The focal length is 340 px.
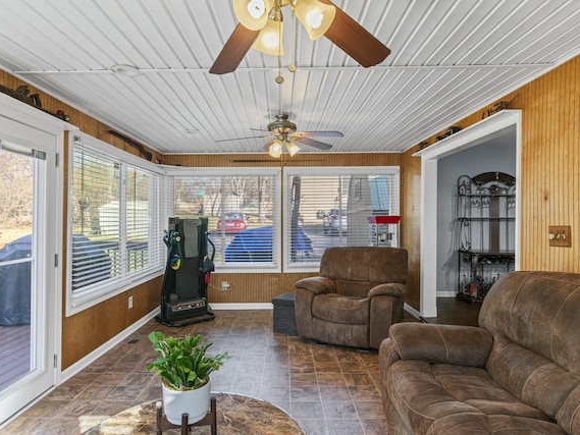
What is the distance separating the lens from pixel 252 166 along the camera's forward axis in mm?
5380

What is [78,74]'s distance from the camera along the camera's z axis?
2.51 meters

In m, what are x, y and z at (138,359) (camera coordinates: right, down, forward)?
(-1.56, 1.45, 3.48)

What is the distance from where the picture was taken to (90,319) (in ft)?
11.1

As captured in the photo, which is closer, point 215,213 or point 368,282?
point 368,282

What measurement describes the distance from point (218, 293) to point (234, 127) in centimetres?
269

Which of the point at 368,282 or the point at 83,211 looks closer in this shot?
the point at 83,211

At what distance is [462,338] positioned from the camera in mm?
2250

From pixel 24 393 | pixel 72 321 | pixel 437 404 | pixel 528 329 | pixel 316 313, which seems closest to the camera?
pixel 437 404

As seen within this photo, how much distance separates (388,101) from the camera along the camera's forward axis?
3143mm

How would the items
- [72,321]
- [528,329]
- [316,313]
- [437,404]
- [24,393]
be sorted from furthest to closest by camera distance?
[316,313] → [72,321] → [24,393] → [528,329] → [437,404]

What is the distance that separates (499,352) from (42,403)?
3310 mm

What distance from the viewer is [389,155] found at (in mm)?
5422

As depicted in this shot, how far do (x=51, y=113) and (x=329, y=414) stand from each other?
3209 millimetres

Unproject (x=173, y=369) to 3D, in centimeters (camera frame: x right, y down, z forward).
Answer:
(-51, 67, 149)

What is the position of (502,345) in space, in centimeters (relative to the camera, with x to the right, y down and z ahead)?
(133, 81, 214)

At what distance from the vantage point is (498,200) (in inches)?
230

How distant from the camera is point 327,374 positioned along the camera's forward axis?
3.14m

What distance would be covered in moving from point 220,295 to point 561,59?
4.82 metres

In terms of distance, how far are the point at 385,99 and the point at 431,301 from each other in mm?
2894

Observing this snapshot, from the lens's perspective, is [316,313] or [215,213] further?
[215,213]

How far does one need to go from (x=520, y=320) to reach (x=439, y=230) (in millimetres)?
4132

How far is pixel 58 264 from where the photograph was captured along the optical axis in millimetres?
2887
